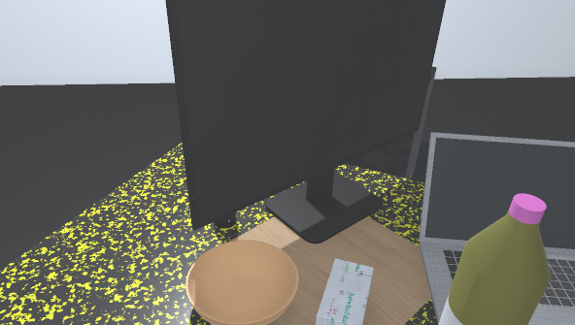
depth from camera for the bowl at pixel (x=242, y=284)
a. 1314 millimetres
b. 714 millimetres

b

The surface at (x=317, y=177) is how far from the camera?
a. 1728 millimetres
b. 865 millimetres

b

How far off is the laptop at pixel (x=571, y=236) from whoever took this picture?
a. 477 millimetres
b. 1282 millimetres
c. 782 millimetres

c

Tell me which of the surface at (x=505, y=312) and the monitor at pixel (x=299, y=83) is more distant from the lens.
a. the monitor at pixel (x=299, y=83)
b. the surface at (x=505, y=312)

a

Between the surface at (x=287, y=190) and the surface at (x=435, y=271), which is at greater depth?
a. the surface at (x=287, y=190)
b. the surface at (x=435, y=271)

a

Guess how far the surface at (x=261, y=192) is from the lens.
a. 1352 millimetres
b. 761 millimetres
c. 428 millimetres
d. 241 millimetres

b

